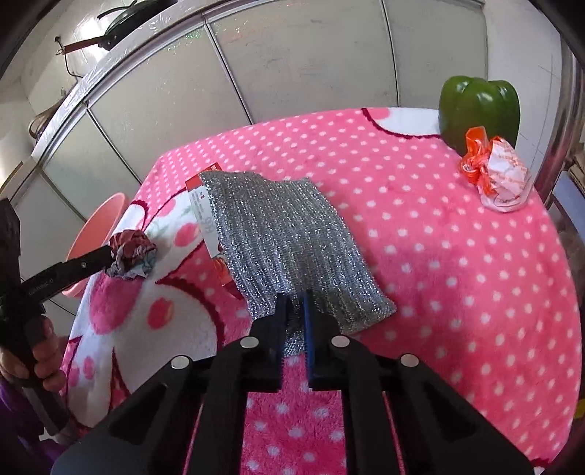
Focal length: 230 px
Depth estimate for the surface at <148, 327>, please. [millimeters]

~149 millimeters

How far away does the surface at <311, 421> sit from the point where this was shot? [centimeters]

~8.9 centimeters

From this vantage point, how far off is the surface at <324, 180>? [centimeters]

~18.8 centimeters

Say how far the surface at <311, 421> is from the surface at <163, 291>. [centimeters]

~15.2 centimeters

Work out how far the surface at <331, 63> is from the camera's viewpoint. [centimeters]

~39.0 centimeters

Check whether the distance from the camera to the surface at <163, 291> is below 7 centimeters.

No

